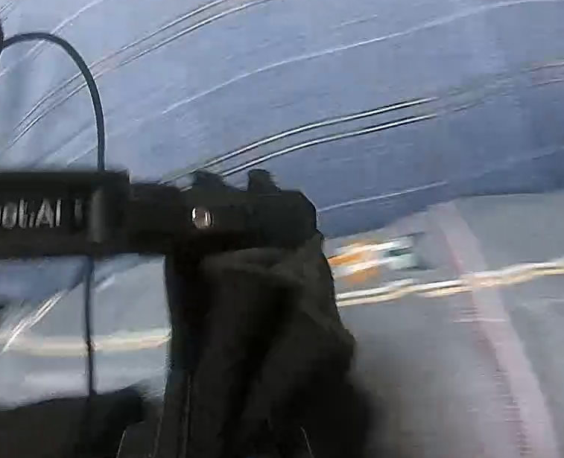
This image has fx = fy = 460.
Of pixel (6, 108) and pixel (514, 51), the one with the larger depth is pixel (6, 108).
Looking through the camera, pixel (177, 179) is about 472 millimeters away.
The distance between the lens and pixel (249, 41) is 439 millimeters.
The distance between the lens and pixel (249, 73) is 445 millimeters.
